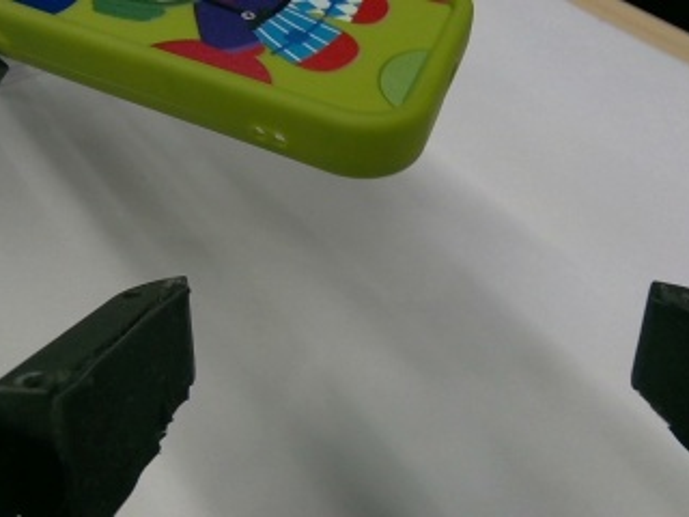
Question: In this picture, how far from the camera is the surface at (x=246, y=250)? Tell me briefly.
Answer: Somewhere near 19.5 cm.

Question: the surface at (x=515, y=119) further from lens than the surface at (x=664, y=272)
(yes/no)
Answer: yes

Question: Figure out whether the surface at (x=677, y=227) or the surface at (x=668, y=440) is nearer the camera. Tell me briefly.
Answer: Looks like the surface at (x=668, y=440).

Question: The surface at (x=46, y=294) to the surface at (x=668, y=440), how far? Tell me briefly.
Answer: 23.2 cm or so.

